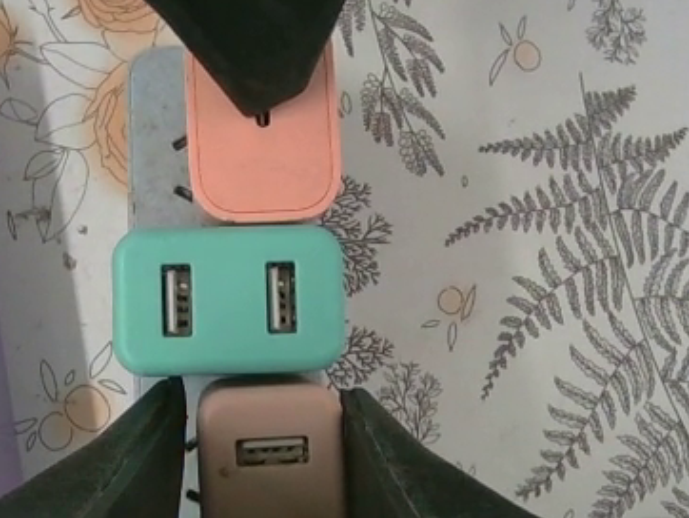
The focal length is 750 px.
Q1. Okay, the long grey-blue plastic socket strip at <155, 138> versus pixel <248, 113>: which one's closer to the camera?
A: pixel <248, 113>
B: the long grey-blue plastic socket strip at <155, 138>
A1. A

Q2. What's the 3D distance the flowery table at <646, 330> to the teal plug at <229, 299>?
A: 24 cm
B: 14 cm
A2. B

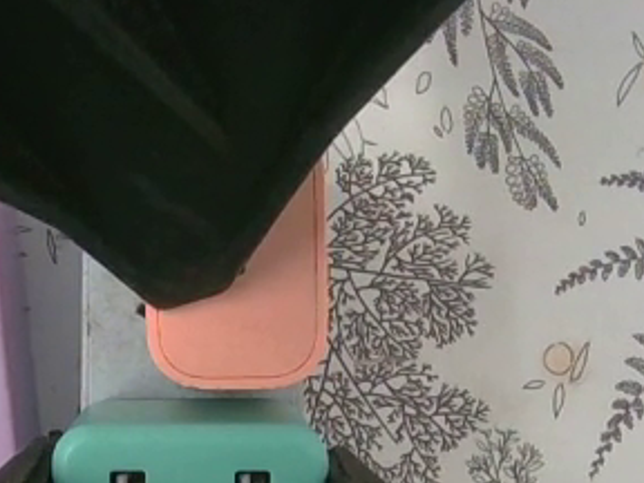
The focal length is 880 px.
Q3. Okay, the salmon plug at <244, 334> versus pixel <573, 262>: which one's closer to the camera?
A: pixel <573, 262>
B: the salmon plug at <244, 334>
A3. B

Q4. What's the 3D distance the salmon plug at <244, 334> to pixel <68, 124>?
A: 3 cm
B: 2 cm
C: 5 cm
A4. C

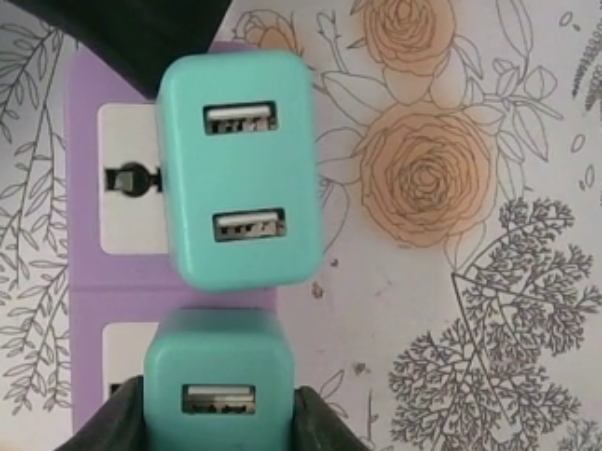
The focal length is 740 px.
Q5. Okay, pixel <552, 263> versus the strip at <81, 291>: which one's closer to the camera?
A: pixel <552, 263>
B: the strip at <81, 291>
A5. B

Q6. What's the 3D distance pixel <230, 94> to pixel <304, 299>?
A: 9 cm
B: 5 cm
A6. A

